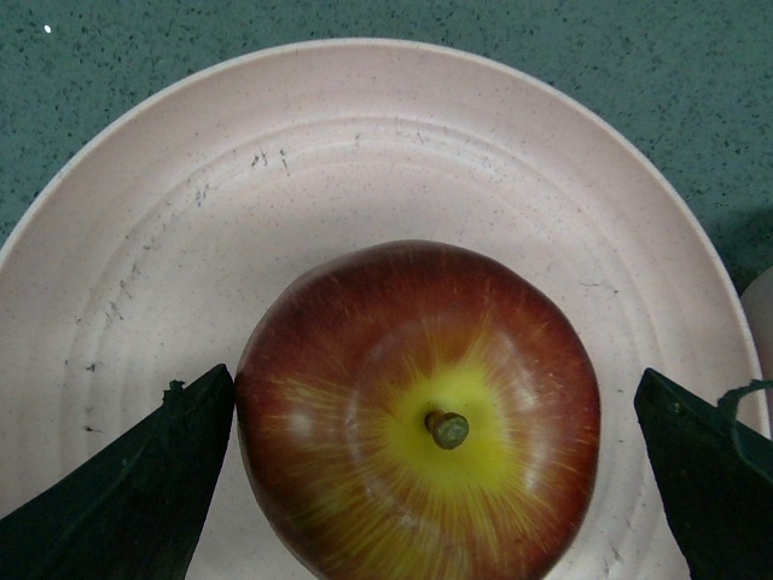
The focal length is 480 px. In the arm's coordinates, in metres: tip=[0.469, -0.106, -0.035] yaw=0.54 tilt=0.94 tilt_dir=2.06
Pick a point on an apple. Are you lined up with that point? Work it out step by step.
Apple: at (417, 447)
Going straight down, the gripper lands at: (434, 384)
Gap right in the picture ≈ -0.006 m
Gap up in the picture ≈ -0.014 m
Picture right, in the arm's axes = (cos(yaw), sin(yaw)) = (cos(0.54), sin(0.54)) = (0.858, 0.514)
Picture up, in the arm's axes = (-sin(yaw), cos(yaw)) = (-0.514, 0.858)
Move = gap right × picture right + gap up × picture up = -0.006 × (0.858, 0.514) + (-0.014) × (-0.514, 0.858) = (0.002, -0.015) m
New position = tip + move = (0.469, -0.106) + (0.002, -0.015) = (0.471, -0.121) m
Distance to move = √(0.002² + (-0.015)²) = 0.015 m
Lined up (within 0.02 m)? 0.015 < 0.02, so yes
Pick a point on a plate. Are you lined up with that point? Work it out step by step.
Plate: at (362, 145)
Going straight down, the gripper lands at: (434, 384)
Gap right in the picture ≈ -0.016 m
Gap up in the picture ≈ 0.090 m
Picture right, in the arm's axes = (cos(yaw), sin(yaw)) = (cos(0.54), sin(0.54)) = (0.858, 0.514)
Picture up, in the arm's axes = (-sin(yaw), cos(yaw)) = (-0.514, 0.858)
Move = gap right × picture right + gap up × picture up = -0.016 × (0.858, 0.514) + 0.090 × (-0.514, 0.858) = (-0.060, 0.069) m
New position = tip + move = (0.469, -0.106) + (-0.060, 0.069) = (0.409, -0.037) m
Distance to move = √((-0.060)² + 0.069²) = 0.091 m
Lined up (within 0.02 m)? 0.091 ≥ 0.02, so no
